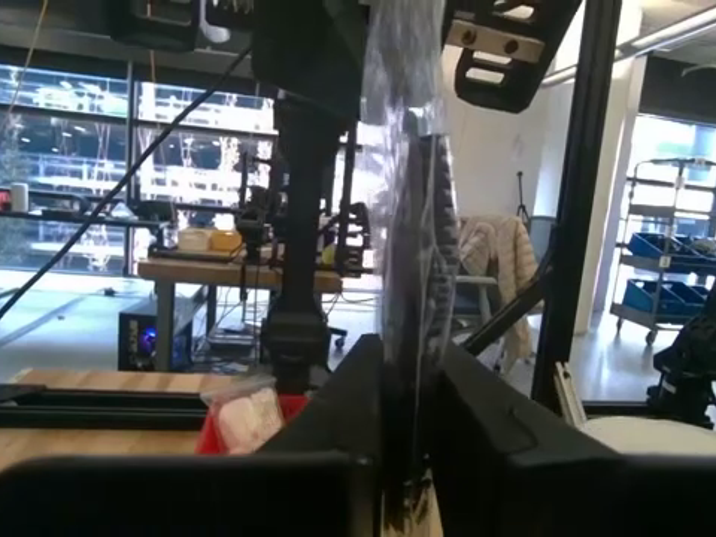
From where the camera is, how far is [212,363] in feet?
9.059

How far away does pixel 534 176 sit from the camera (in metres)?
4.414

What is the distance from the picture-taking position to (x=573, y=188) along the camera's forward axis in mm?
625

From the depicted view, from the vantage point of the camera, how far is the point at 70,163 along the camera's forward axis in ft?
14.111

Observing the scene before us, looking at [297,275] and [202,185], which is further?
[202,185]

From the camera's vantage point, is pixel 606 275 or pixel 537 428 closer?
pixel 537 428

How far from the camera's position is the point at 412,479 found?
3.26 inches

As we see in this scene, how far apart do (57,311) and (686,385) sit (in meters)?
4.215

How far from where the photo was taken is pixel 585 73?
0.614 meters

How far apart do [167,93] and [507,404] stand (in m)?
4.912

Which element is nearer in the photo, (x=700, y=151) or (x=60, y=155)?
(x=60, y=155)

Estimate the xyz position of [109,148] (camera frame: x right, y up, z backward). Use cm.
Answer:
(-222.7, 107.6, -433.9)

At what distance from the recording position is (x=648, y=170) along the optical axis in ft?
15.704

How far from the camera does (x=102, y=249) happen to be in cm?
445.9

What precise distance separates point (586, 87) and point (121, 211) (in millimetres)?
4371

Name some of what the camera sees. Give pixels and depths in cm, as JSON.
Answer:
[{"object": "wrapped disc", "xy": [413, 315], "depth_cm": 8.1}]

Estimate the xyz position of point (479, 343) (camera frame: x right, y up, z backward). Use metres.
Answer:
(0.163, -0.101, -0.645)

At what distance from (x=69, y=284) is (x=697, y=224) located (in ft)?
19.832
